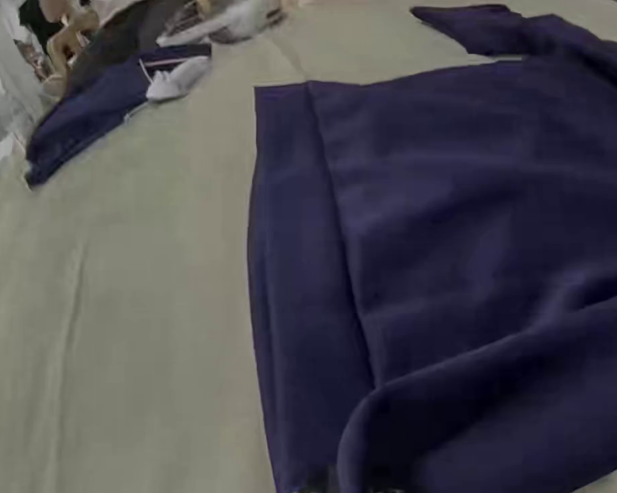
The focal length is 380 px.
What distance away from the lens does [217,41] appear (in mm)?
762

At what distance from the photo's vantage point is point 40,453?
19.9 cm

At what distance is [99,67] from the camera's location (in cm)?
106.0

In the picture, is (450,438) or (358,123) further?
(358,123)

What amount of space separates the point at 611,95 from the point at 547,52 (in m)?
0.114

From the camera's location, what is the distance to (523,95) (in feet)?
0.917

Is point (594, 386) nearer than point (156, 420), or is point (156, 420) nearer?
point (594, 386)

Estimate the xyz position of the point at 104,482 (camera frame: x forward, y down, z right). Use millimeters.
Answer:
(174, 129, -123)

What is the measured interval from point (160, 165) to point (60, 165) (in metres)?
0.283

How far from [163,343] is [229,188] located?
14.8 cm

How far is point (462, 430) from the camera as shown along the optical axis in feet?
0.424

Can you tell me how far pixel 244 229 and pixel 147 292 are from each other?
0.283ft

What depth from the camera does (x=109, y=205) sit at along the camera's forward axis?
0.384m

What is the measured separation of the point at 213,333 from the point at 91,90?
0.569 meters

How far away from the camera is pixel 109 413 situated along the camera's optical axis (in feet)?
0.675

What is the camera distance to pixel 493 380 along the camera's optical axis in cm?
13.0

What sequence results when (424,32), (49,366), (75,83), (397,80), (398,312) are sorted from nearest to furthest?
(398,312), (49,366), (397,80), (424,32), (75,83)

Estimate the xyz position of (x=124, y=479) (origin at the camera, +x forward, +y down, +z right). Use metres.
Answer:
(0.173, 0.124, -0.108)

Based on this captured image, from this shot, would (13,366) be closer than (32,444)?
No

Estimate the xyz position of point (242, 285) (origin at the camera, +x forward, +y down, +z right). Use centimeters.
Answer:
(24.3, 2.4, -4.3)

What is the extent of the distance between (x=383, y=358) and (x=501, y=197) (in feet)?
0.389

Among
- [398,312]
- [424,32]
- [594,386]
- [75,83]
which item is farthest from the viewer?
[75,83]

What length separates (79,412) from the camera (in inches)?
8.40
